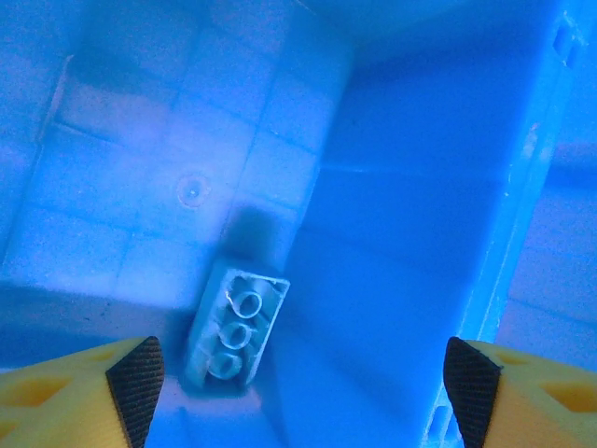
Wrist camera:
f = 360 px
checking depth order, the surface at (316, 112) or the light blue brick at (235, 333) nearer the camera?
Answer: The light blue brick at (235, 333) sits closer.
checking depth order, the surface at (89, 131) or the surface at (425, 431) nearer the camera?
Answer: The surface at (425, 431) sits closer.
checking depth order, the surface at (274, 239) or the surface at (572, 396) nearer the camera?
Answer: The surface at (572, 396) sits closer.
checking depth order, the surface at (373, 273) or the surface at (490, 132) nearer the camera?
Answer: The surface at (490, 132) sits closer.
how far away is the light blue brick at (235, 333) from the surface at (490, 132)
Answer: Estimated: 135 mm.
